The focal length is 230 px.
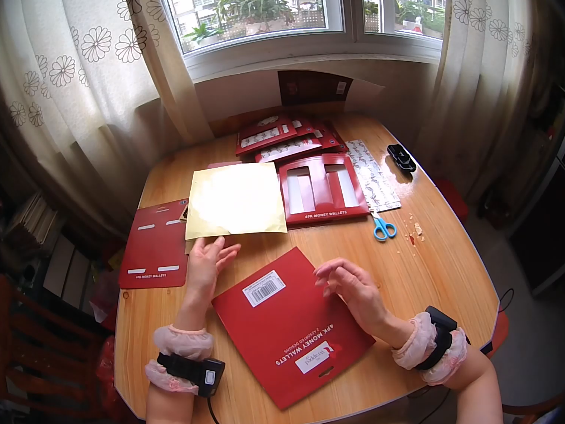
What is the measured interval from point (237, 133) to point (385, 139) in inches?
20.03

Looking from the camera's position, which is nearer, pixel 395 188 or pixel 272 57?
pixel 395 188

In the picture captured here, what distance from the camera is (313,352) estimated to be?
321 millimetres

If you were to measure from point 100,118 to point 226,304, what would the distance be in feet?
2.644

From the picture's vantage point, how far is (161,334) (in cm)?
28.8

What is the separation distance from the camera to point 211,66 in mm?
634

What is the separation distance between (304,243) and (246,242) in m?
0.124

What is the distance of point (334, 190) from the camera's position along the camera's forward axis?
534 millimetres

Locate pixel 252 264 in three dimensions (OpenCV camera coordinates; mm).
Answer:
(-61, 107, 452)

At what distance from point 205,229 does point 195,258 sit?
0.294 feet

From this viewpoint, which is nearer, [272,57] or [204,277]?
[204,277]

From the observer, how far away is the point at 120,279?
0.448 meters

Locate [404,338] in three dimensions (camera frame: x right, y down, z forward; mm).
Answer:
(184, 188, 268)

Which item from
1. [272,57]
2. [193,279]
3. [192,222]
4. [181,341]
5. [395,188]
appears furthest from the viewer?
[272,57]

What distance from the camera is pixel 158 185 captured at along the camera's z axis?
64.8cm

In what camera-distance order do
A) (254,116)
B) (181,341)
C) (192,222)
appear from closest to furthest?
(181,341)
(192,222)
(254,116)

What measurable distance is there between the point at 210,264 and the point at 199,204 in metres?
0.174

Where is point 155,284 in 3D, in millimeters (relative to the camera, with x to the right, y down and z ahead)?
(-283, 164, 438)

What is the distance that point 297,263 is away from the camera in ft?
1.372

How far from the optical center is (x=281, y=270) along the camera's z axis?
0.413 m

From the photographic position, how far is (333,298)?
1.209 feet

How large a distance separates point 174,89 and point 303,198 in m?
0.505

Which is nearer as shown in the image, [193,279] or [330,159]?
[193,279]
